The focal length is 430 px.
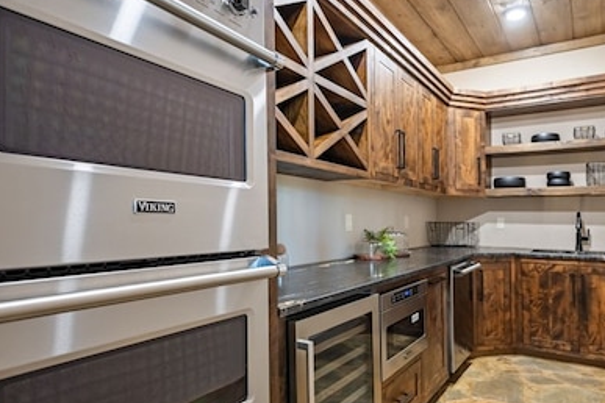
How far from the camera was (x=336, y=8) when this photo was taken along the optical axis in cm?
236

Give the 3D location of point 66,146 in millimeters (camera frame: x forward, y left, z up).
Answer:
(860, 427, 101)

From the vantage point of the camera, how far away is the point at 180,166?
3.49ft

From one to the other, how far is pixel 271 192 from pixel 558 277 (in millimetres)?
3078

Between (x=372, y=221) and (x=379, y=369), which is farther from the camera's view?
(x=372, y=221)

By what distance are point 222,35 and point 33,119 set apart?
0.48 metres

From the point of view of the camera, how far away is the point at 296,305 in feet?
4.70

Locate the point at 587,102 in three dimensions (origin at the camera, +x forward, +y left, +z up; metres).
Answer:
(3.74, -2.66, 0.93)

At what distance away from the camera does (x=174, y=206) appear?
1.02m

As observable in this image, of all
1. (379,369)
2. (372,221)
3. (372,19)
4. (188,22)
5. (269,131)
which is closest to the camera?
(188,22)

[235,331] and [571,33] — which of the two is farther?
[571,33]

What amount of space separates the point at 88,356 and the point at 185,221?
13.1 inches

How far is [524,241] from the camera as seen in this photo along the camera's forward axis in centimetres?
412

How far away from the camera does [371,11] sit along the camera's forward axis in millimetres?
2605

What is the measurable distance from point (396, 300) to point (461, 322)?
1.17 m

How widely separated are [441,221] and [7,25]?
4345mm

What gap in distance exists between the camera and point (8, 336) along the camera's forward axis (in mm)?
766

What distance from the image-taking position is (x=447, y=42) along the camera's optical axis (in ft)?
13.5

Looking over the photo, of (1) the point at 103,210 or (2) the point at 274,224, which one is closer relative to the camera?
(1) the point at 103,210

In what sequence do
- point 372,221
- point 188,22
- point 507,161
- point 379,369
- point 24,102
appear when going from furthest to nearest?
point 507,161 → point 372,221 → point 379,369 → point 188,22 → point 24,102

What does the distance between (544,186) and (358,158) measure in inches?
96.8

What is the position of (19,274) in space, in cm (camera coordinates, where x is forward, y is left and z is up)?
(80, 47, -12)

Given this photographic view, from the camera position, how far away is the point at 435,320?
2.66 meters
